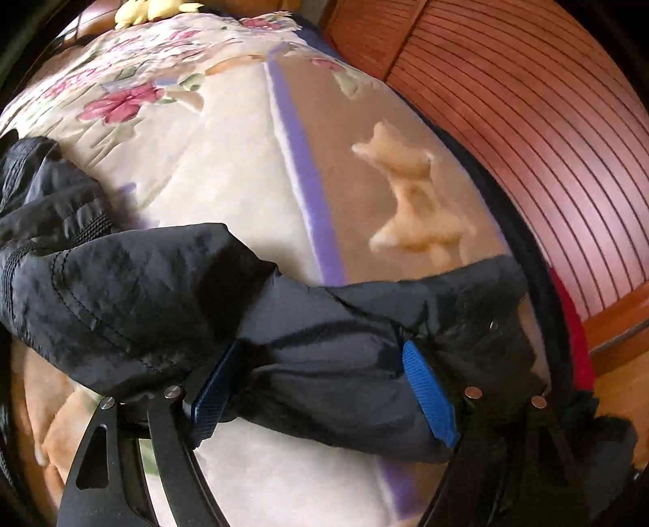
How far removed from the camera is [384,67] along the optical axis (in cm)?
37.9

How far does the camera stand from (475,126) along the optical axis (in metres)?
0.253

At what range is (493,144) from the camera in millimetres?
237

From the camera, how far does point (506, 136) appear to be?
216 millimetres

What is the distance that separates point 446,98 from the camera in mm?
278

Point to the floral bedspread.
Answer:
(406,195)
